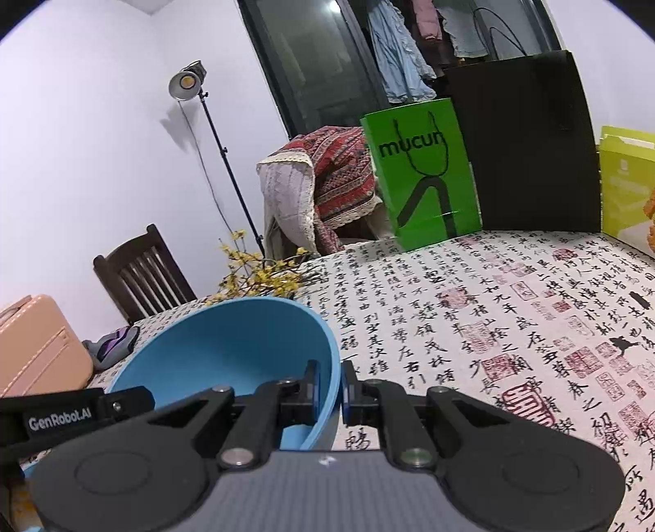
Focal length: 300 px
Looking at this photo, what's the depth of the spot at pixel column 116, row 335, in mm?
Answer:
Maybe 700mm.
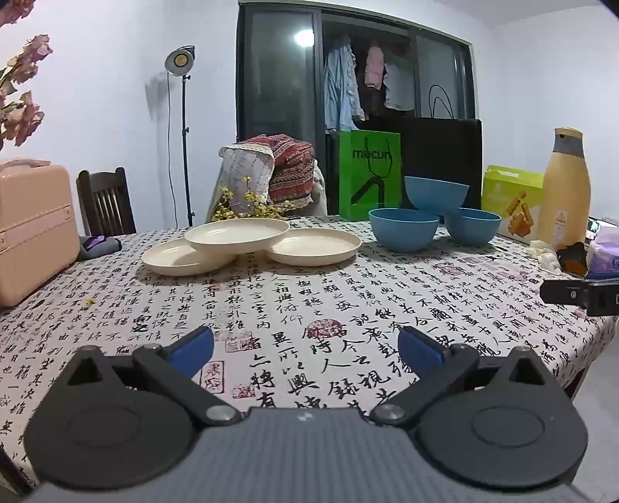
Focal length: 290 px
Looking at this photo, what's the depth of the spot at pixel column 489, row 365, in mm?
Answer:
Maybe 77mm.
